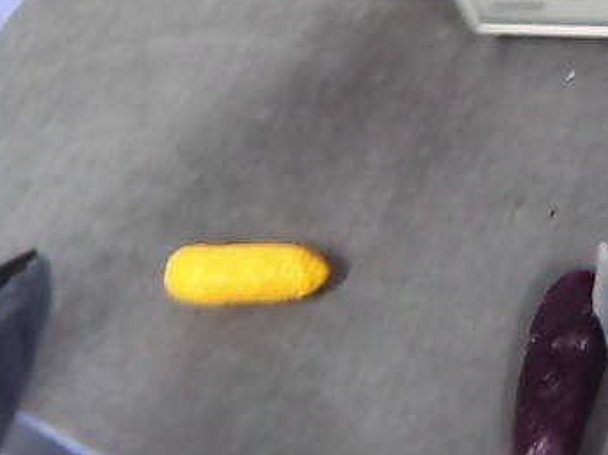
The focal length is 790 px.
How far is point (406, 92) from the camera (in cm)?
64.5
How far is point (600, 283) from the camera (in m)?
0.13
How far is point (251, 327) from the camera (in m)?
0.58
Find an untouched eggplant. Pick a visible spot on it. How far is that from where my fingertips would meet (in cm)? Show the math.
Where the fingertips would meet: pixel (334, 269), depth: about 13.4 cm
Untouched eggplant: pixel (564, 357), depth: about 44.1 cm
Ahead = object depth - fingertip depth = 44.1 - 13.4 = 30.7 cm
Right of the fingertips: about 12.7 cm
Down from the fingertips: about 10.8 cm
Straight-line distance = sqrt(ahead^2 + right^2 + down^2) = sqrt(30.7^2 + 12.7^2 + 10.8^2) = 34.9 cm
